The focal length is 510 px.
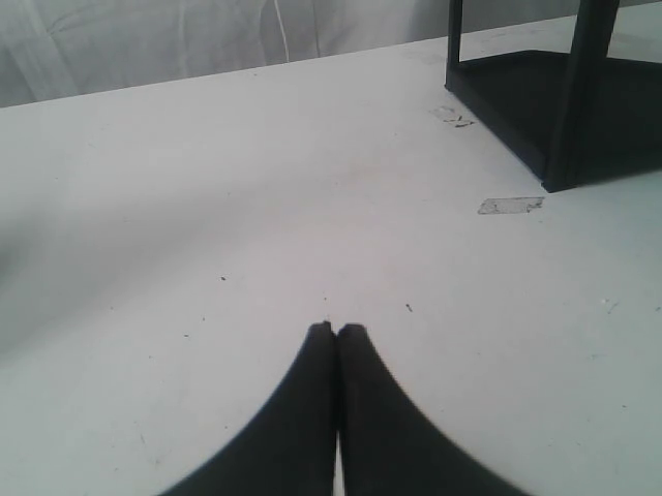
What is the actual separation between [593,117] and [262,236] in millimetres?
367

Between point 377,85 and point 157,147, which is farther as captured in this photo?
point 377,85

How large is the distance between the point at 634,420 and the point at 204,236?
0.34 meters

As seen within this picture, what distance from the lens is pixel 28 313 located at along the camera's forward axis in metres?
0.39

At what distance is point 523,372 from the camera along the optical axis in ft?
1.00

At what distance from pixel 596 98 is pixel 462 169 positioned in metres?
0.19

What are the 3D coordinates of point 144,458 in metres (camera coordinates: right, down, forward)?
(-0.100, 0.127, 0.279)

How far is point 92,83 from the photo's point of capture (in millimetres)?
836

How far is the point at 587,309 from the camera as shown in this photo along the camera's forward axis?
342 millimetres

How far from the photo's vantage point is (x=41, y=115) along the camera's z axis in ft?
2.33

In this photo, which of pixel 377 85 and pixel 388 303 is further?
pixel 377 85

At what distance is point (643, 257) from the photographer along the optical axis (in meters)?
0.38

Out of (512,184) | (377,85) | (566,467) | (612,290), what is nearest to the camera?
(566,467)

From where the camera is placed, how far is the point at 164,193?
51.4cm

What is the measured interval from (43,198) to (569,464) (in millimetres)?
517

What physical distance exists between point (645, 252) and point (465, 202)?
0.14 metres

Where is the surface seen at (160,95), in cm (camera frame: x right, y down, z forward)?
(-24.0, -18.5, 73.2)

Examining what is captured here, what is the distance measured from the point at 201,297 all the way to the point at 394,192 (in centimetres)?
20.5

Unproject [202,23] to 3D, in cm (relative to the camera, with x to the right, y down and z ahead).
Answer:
(-20.2, -32.1, 81.6)

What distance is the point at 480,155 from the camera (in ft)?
1.73

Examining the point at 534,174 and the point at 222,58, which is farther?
the point at 222,58

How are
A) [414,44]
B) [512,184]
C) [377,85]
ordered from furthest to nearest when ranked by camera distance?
[414,44]
[377,85]
[512,184]

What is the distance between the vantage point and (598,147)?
48.2 cm
